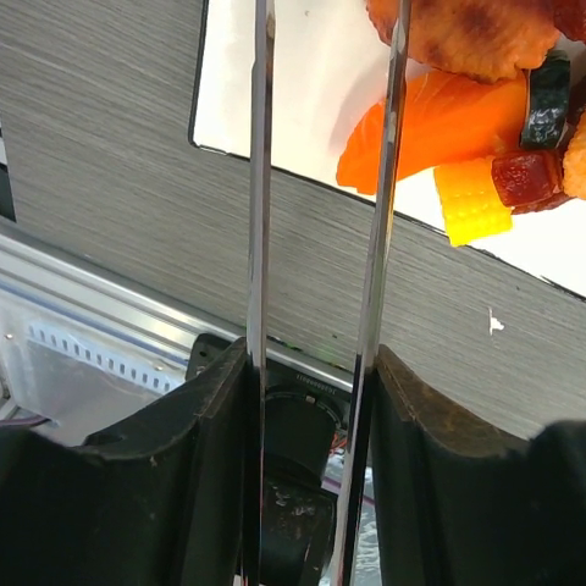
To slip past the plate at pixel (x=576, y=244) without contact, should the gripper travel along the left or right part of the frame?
left
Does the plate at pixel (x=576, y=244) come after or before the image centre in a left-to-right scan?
after
